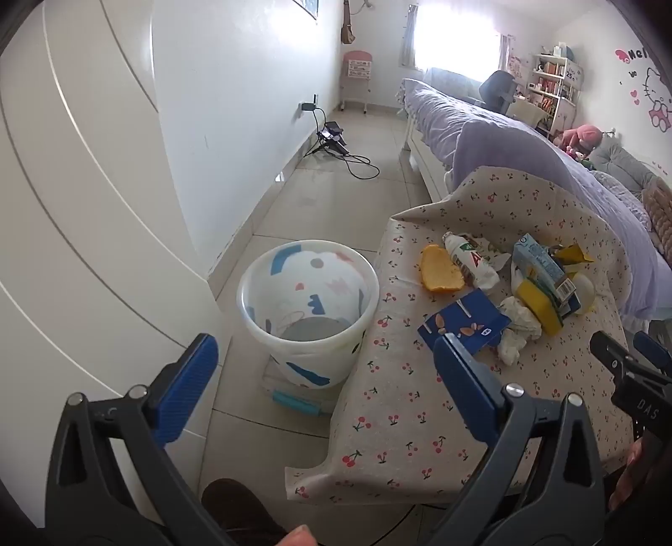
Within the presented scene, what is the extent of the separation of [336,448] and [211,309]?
0.383 m

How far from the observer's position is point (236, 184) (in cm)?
72.7

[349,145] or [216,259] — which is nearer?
[216,259]

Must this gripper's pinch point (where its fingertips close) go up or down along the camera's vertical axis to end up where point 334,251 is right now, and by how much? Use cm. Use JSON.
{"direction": "up", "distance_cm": 5.5}

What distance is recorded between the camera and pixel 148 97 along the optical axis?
0.683 ft

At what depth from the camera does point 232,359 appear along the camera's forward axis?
1.861 ft

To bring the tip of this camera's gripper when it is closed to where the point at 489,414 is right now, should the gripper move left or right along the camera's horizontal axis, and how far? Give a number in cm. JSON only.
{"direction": "right", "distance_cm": 5.0}

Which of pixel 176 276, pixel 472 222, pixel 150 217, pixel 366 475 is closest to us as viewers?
pixel 366 475

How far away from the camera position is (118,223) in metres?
0.212

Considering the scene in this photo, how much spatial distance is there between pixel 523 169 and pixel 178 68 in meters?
0.665

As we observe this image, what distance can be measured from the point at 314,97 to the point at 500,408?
1801mm

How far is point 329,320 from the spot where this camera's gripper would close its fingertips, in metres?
0.387

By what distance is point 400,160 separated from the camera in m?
1.525

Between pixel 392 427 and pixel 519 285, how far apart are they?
25.4 centimetres

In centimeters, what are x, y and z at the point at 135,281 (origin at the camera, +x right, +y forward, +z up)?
(-22.9, 25.2, -2.1)

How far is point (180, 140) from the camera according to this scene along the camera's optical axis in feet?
1.397

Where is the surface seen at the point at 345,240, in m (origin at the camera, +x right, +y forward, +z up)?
(0.071, 0.910, 0.083)

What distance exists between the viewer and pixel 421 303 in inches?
12.33

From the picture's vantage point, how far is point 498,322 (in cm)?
25.5

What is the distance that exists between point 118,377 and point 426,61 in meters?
3.435

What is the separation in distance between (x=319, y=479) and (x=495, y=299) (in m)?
0.333

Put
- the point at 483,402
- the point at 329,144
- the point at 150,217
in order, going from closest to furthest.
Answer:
the point at 483,402
the point at 150,217
the point at 329,144

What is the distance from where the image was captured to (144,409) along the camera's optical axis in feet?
0.178

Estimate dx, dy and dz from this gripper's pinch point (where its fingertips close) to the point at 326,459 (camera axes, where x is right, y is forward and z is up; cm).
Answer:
(0.2, 7.6, -16.2)

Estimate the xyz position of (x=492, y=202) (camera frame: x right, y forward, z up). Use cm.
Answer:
(27.5, 35.3, 10.1)

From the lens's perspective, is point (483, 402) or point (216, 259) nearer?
point (483, 402)

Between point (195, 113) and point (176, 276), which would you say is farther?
point (195, 113)
